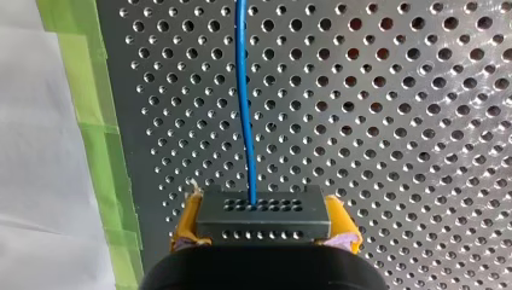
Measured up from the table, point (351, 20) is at 0 millimeters.
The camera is 267 millimeters above the table.
